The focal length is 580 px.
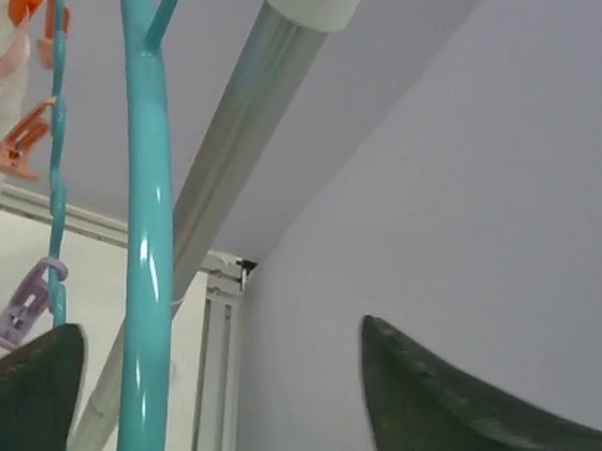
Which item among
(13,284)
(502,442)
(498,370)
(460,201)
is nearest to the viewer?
(502,442)

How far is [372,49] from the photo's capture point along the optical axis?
57.1cm

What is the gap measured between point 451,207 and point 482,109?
84 mm

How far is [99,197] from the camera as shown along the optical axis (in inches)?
28.05

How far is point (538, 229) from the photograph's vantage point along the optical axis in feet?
1.324

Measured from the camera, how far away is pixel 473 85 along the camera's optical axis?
0.516m

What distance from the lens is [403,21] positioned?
550mm

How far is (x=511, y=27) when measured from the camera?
1.618ft

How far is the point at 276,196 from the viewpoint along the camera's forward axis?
716 millimetres

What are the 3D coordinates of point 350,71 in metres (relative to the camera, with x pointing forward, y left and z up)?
(0.588, -0.047, 0.151)

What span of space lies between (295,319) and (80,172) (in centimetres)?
31.1

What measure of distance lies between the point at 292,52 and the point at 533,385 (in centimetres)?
29.4

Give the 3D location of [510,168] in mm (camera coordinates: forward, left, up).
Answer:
(447, -153, 41)

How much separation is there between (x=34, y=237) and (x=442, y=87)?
48.3 centimetres

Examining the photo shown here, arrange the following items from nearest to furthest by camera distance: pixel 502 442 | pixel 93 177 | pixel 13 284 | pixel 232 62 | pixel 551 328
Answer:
pixel 502 442
pixel 551 328
pixel 232 62
pixel 13 284
pixel 93 177

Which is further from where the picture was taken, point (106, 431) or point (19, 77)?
point (19, 77)

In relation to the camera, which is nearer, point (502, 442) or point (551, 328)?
point (502, 442)

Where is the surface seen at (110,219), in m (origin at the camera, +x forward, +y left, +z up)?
(0.738, 0.248, 0.008)

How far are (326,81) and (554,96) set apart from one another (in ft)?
0.759

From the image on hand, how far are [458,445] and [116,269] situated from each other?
670 mm

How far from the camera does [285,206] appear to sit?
0.730 m

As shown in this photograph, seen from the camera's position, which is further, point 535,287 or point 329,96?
point 329,96

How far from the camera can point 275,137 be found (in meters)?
0.649
